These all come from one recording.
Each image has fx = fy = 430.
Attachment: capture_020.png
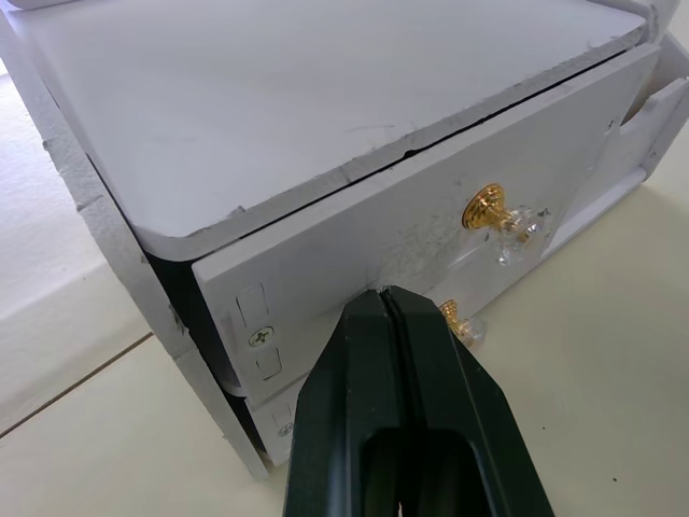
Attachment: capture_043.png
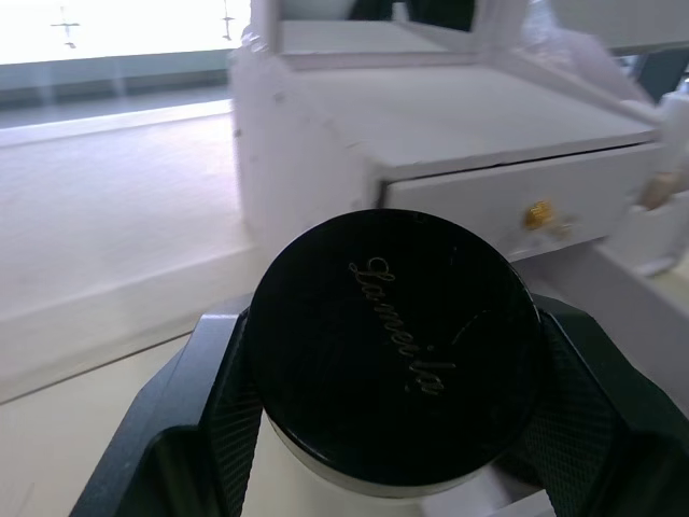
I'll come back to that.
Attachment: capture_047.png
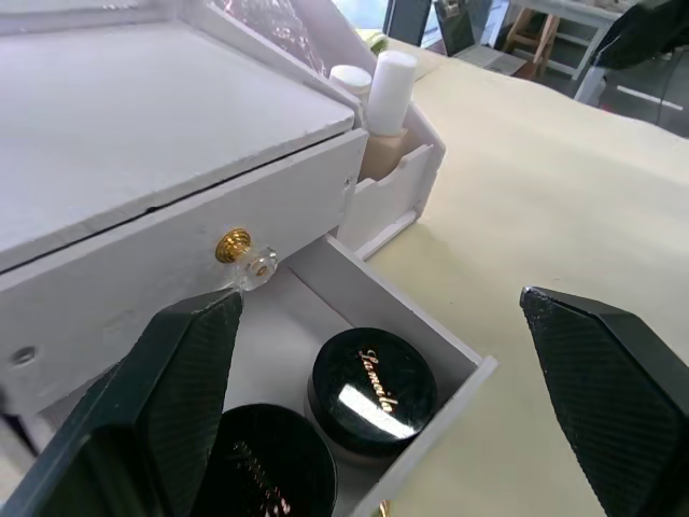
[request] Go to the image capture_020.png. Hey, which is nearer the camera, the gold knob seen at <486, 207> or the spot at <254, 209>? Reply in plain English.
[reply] Weighing the gold knob seen at <486, 207> against the spot at <254, 209> for camera distance, the nearer is the spot at <254, 209>.
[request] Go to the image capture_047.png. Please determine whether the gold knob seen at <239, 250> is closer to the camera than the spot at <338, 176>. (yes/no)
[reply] Yes
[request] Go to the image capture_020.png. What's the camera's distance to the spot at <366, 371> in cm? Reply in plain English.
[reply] The distance between the lens and the spot at <366, 371> is 6.6 cm.
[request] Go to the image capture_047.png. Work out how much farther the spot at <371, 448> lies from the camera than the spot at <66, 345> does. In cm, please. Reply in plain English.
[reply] The spot at <371, 448> is more remote from the camera than the spot at <66, 345> by 4.5 cm.
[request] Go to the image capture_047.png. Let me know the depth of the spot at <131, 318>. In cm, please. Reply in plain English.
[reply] The spot at <131, 318> is at a depth of 12.8 cm.
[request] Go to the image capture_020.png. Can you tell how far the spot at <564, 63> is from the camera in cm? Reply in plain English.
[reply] As far as I can tell, the spot at <564, 63> is 10.0 cm from the camera.
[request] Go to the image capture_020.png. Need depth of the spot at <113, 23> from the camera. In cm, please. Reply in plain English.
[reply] The spot at <113, 23> sits 12.3 cm from the camera.
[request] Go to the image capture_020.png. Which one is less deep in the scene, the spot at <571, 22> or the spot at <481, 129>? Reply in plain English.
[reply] In the comparison between the spot at <571, 22> and the spot at <481, 129>, the closer to the camera is the spot at <481, 129>.
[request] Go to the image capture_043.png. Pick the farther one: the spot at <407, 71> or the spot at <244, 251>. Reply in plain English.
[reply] When the spot at <407, 71> and the spot at <244, 251> are compared by camera distance, the farther is the spot at <244, 251>.
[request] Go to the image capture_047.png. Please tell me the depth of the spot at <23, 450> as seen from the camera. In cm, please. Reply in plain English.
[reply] From the lens, the spot at <23, 450> is about 12.6 cm away.
